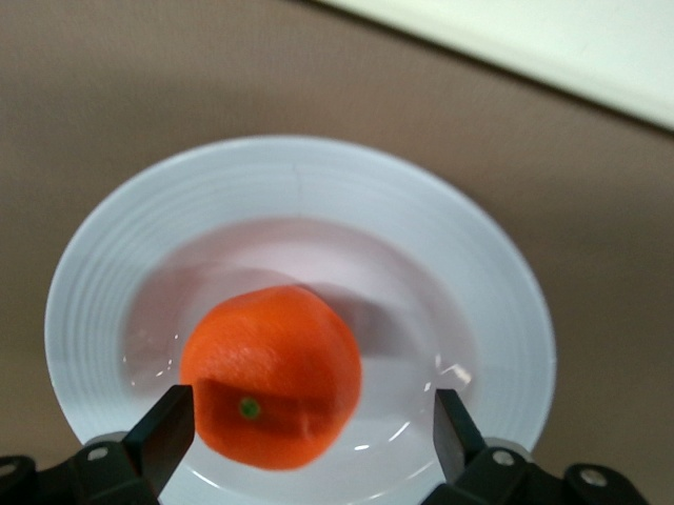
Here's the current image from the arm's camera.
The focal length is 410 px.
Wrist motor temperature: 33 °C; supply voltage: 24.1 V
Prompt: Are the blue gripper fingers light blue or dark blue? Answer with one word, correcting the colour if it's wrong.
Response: Black

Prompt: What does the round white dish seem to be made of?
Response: Glazed ceramic

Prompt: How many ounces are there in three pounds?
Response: There are 48 ounces in three pounds.

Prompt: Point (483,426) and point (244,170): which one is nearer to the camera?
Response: Point (244,170)

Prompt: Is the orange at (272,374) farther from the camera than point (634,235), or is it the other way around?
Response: Point (634,235)

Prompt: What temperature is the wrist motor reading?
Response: The wrist motor is reading 33 °C.

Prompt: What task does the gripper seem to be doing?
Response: Picking up a piece of fruit

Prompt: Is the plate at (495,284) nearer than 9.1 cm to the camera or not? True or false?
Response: False

